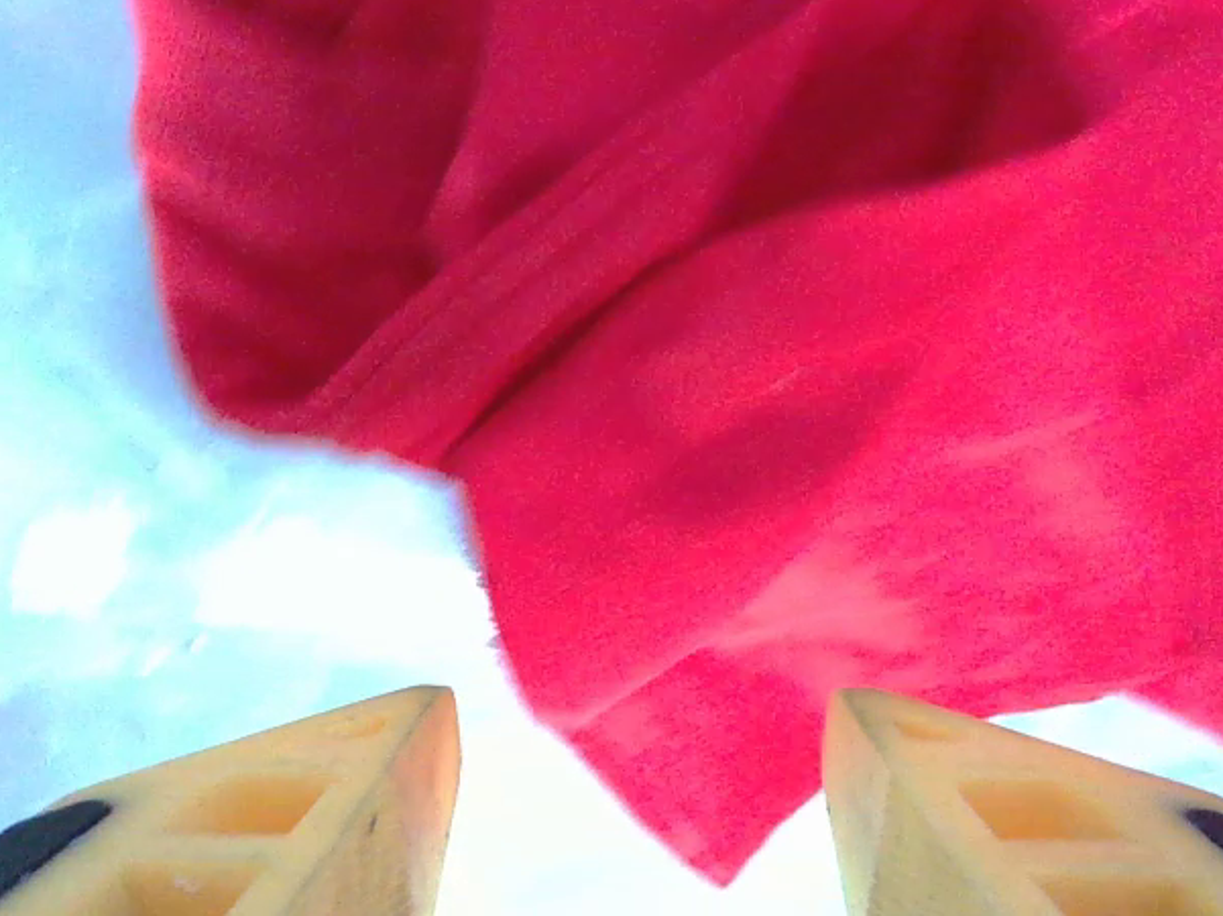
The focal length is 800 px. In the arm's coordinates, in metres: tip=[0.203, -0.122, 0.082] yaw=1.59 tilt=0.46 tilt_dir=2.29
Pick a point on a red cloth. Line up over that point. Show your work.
Red cloth: pixel (705, 178)
Where the gripper would land: (537, 530)
Gap right in the picture ≈ 0.027 m
Gap up in the picture ≈ 0.060 m
Picture right, in the arm's axes = (cos(yaw), sin(yaw)) = (cos(1.59), sin(1.59)) = (-0.019, 1.000)
Picture up, in the arm's axes = (-sin(yaw), cos(yaw)) = (-1.000, -0.019)
Move = gap right × picture right + gap up × picture up = 0.027 × (-0.019, 1.000) + 0.060 × (-1.000, -0.019) = (-0.061, 0.026) m
Goal = tip + move = (0.203, -0.122) + (-0.061, 0.026) = (0.142, -0.096) m
Distance to move = √((-0.061)² + 0.026²) = 0.066 m
Lined up before the move (within 0.02 m)? 0.066 ≥ 0.02, so no
